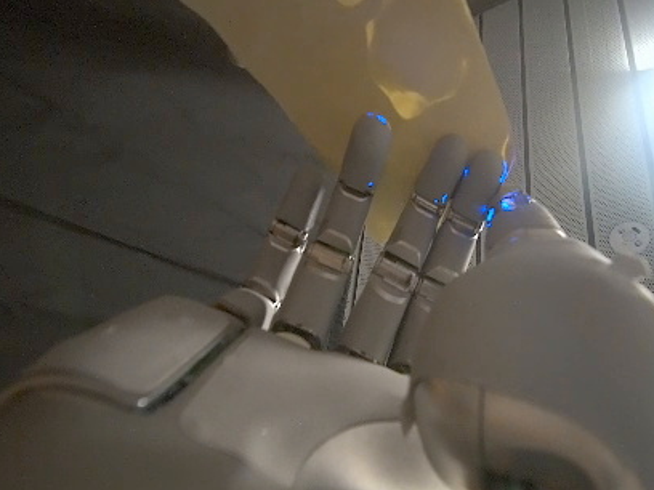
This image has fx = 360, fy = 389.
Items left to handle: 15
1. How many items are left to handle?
There are 15 items left to handle.
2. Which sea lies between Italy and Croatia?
The Adriatic Sea
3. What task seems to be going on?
Handling a flat yellow item
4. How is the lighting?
It is dim and grainy, with a bright light at the upper right.
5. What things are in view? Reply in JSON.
["robotic hand", "flat yellow item", "dark surface", "light panels with dark seams", "bright light", "round white fixture"]
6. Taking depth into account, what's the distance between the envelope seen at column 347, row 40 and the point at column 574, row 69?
183.5 cm
